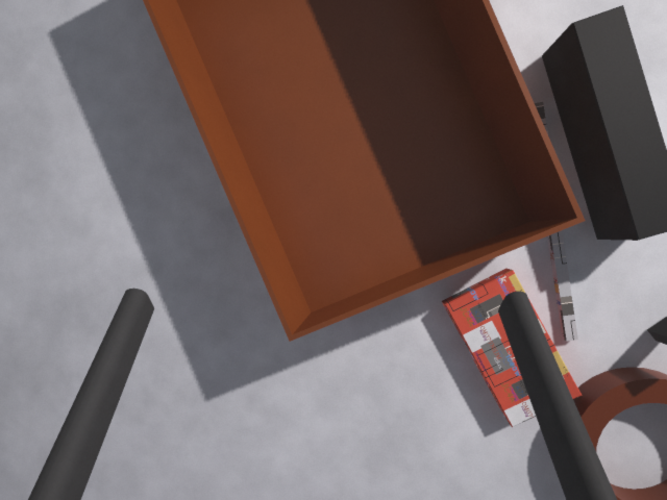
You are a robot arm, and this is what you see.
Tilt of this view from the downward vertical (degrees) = 7
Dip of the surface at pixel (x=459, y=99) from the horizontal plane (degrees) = 0
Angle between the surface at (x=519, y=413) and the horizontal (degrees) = 0
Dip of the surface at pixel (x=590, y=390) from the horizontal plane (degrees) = 90
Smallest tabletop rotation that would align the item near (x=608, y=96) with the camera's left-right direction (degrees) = 73
